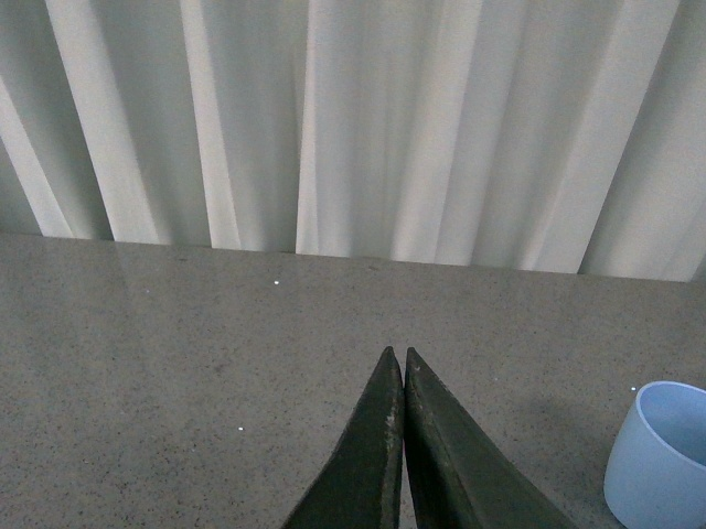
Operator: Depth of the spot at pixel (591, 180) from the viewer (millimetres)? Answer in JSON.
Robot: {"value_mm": 558}
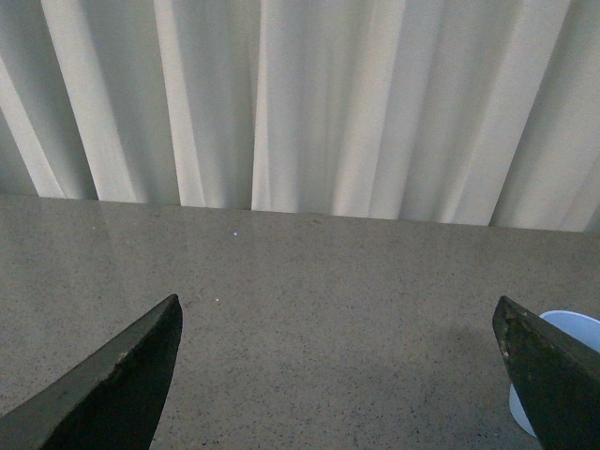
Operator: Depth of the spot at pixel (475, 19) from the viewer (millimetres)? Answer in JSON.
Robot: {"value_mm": 492}
